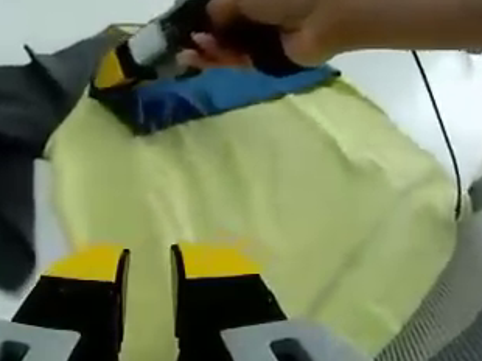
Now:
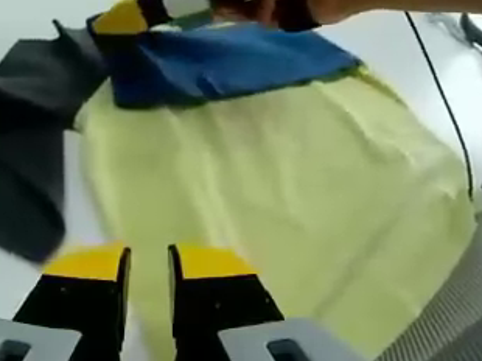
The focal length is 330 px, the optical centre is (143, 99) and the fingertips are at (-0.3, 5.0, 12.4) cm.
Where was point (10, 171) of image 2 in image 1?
out of view
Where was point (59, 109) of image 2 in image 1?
[30, 138]
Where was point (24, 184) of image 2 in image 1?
out of view
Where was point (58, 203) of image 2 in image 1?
[28, 233]
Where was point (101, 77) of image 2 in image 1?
[71, 102]
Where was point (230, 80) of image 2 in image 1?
[201, 99]
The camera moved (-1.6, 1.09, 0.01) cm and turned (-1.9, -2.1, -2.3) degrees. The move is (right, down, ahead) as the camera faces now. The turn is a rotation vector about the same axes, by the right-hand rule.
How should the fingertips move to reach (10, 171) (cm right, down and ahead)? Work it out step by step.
Same point in image 1: out of view, so can't triangulate
Estimated depth ≈ 21.2 cm
Right of the camera ≈ -9.2 cm
Down from the camera ≈ 5.0 cm
Offset = (right, down, depth) - fingertips = (-9.2, 5.0, 21.2) - (-0.3, 5.0, 12.4) = (-8.9, 0.0, 8.8) cm
Between the fingers? no
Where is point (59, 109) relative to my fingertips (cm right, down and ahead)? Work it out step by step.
Same point in image 1: (30, 138)
Lens distortion: too large to triangulate
Estimated depth ≈ 25.0 cm
Right of the camera = (x - centre x) * depth / focal length = (59 - 143) * 25.0 / 330 = -6.4 cm
Down from the camera = (y - centre y) * depth / focal length = (109 - 99) * 25.0 / 330 = 0.8 cm
Offset = (right, down, depth) - fingertips = (-6.4, 0.8, 25.0) - (-0.3, 5.0, 12.4) = (-6.1, -4.2, 12.6) cm
Between the fingers? no
